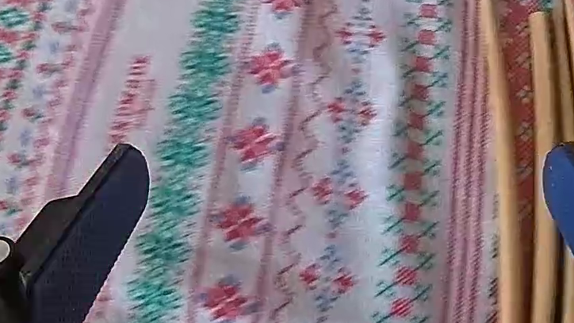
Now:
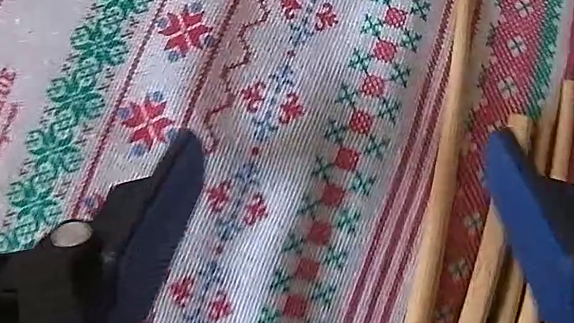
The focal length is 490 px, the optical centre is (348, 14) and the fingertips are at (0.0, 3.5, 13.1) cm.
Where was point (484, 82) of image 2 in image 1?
out of view
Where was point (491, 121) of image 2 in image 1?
[518, 22]
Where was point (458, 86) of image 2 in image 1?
[488, 1]
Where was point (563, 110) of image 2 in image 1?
[567, 9]
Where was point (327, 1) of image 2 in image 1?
out of view
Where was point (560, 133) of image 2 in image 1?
[570, 26]
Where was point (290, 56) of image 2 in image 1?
[365, 2]
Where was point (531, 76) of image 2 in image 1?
out of view
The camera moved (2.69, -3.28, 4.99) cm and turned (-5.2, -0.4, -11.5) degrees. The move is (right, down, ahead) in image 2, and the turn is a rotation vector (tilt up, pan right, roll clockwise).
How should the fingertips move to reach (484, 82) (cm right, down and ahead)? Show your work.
Match in image 1: out of view, so can't triangulate
Depth ≈ 14.7 cm
Right of the camera = (x − centre x) × depth ÷ focal length = (484 − 348) × 14.7 ÷ 490 = 4.1 cm
Down from the camera = (y − centre y) × depth ÷ focal length = (82 − 14) × 14.7 ÷ 490 = 2.0 cm
From the fingertips = (right, down, depth) − fingertips = (4.1, 2.0, 14.7) − (0.0, 3.5, 13.1) = (4.1, -1.5, 1.6) cm
Between the fingers? no
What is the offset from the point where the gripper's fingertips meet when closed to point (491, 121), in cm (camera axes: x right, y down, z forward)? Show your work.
Match in image 1: (518, 22)
Lens distortion: small
Corrected for the turn = (518, 22) rotated by (5.2, 0.4, 11.5) degrees = (521, 12)
Disparity in y = 12 − 121 = -109 px
Pixels from centre = 12 − 14 = -2 px
Depth = (focal length × move down − pixels from centre × move ahead) ÷ disparity = (490 × (-3.28) − (-2) × 4.99) ÷ (-109) = (-1607.2 − (-9.98)) ÷ (-109) = -1597.22 ÷ (-109) = 14.7 cm
Right of the camera ≈ 4.5 cm
Down from the camera ≈ 3.4 cm
From the fingertips = (right, down, depth) − fingertips = (4.5, 3.4, 14.7) − (0.0, 3.5, 13.1) = (4.5, -0.1, 1.6) cm
Between the fingers? no
